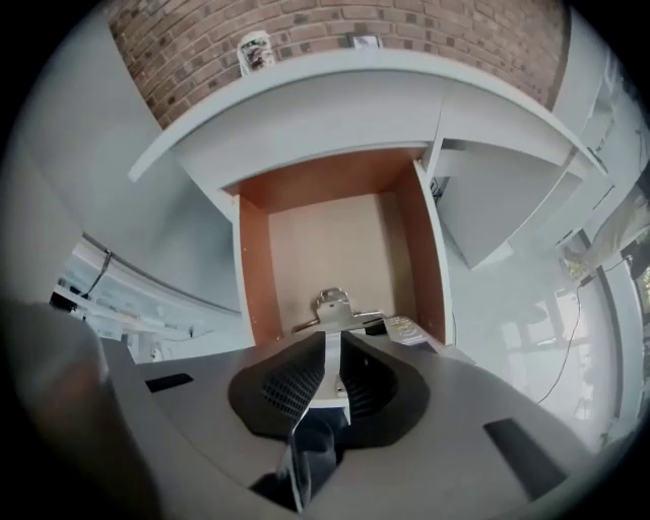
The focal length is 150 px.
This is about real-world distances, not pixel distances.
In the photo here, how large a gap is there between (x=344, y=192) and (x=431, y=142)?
16.0cm

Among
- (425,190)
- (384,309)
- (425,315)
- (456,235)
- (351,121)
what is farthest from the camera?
(456,235)

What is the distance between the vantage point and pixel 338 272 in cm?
28.0

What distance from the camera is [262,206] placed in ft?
0.861

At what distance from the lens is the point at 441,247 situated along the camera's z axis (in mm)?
178

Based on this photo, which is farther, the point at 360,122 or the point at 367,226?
the point at 367,226

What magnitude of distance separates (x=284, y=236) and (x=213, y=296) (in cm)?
49.8

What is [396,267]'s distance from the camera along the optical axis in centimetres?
27.2

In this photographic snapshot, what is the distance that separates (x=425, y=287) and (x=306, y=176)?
0.252 m

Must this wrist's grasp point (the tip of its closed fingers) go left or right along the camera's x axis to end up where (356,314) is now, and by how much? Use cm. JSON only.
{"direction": "right", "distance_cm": 5.4}

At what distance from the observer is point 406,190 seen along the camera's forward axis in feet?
0.753

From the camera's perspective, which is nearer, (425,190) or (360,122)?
(360,122)

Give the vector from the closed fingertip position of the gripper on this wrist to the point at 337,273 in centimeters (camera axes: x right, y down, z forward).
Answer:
(1.8, -2.5, 17.3)

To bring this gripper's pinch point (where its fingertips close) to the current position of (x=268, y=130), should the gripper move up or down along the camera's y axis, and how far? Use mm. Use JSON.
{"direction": "up", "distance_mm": 180}

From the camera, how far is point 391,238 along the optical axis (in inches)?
10.89

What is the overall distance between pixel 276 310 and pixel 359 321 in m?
0.153

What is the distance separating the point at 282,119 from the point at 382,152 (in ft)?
0.416

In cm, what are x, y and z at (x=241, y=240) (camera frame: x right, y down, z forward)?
(-13.1, -2.7, 20.3)

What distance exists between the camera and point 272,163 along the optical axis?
0.156 meters

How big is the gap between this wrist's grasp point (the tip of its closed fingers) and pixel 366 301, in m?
0.182

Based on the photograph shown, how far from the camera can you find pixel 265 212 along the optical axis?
0.287 metres

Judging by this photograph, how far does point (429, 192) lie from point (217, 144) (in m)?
0.263

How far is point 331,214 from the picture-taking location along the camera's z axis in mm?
287

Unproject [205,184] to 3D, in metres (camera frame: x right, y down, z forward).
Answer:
(-0.163, -0.097, 0.154)

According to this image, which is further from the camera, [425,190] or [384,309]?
[384,309]

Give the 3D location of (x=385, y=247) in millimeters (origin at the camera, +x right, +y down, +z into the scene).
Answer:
(100, -21, 277)

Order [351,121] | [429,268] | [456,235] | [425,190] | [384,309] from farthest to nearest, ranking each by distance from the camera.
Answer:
[456,235] → [384,309] → [429,268] → [425,190] → [351,121]
